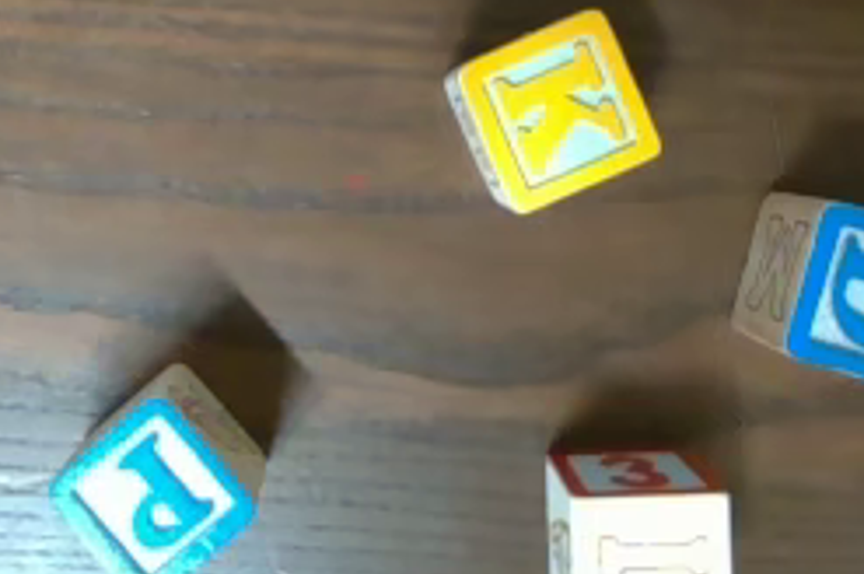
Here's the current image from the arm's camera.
Query: What's the distance from my viewpoint to the yellow block at pixel (550, 110)?
Result: 8.4 inches
Query: In the real world, how wide is the yellow block at pixel (550, 110)?
Result: 1.3 inches
